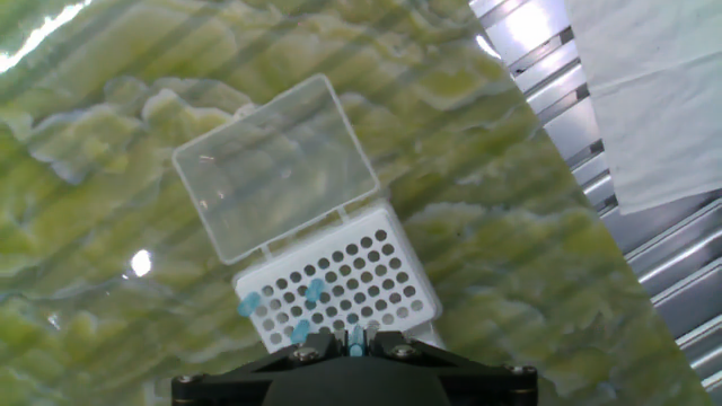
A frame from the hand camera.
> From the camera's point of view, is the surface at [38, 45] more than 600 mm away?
no
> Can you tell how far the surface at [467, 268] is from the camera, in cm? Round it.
about 38 cm
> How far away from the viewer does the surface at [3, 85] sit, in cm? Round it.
about 38 cm
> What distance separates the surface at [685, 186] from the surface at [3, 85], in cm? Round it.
about 51 cm
